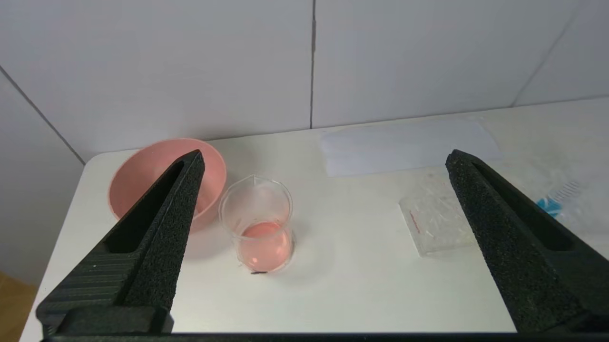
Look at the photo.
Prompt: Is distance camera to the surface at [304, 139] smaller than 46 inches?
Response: yep

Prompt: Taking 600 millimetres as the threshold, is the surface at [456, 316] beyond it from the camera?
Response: nope

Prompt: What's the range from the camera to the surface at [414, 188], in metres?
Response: Roughly 0.477 metres.

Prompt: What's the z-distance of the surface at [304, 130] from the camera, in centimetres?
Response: Approximately 55.6 centimetres.

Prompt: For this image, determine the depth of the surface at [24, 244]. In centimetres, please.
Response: Somewhere near 70.8 centimetres.

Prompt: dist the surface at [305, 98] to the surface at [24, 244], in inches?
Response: It's about 29.2 inches.

